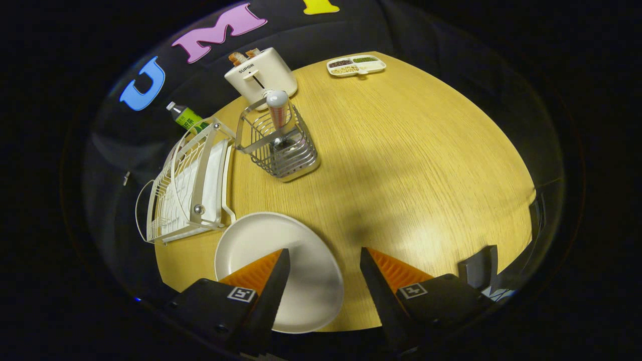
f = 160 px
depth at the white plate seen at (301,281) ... 0.17 metres
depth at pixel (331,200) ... 0.21 metres
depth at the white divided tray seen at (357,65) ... 0.31 metres
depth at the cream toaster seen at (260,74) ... 0.24 metres
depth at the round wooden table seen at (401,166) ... 0.20 metres
